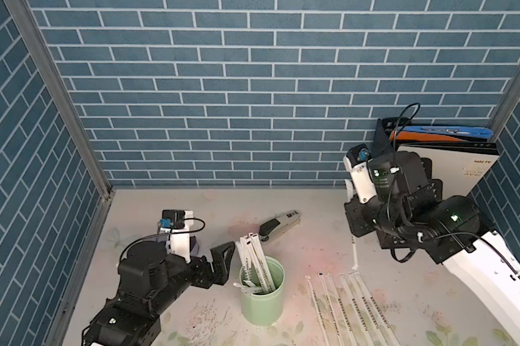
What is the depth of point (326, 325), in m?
0.933
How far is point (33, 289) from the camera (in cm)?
89.8
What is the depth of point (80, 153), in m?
1.130
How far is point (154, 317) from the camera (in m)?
0.555
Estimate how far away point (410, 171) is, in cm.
50.1
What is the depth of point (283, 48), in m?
0.916
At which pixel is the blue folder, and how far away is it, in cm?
(462, 132), 96.9 cm
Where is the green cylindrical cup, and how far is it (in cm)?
(265, 308), 87.4 cm
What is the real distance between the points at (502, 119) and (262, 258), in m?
0.784
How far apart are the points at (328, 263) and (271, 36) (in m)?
0.608
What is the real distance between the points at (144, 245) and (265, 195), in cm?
70.8
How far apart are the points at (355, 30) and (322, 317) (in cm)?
70.1
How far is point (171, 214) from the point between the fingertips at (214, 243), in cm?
14.6
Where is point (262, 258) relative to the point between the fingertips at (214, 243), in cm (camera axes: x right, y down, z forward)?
9.1, 4.3, 12.8
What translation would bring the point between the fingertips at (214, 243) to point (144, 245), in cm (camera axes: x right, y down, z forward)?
-8.0, -0.7, -17.7
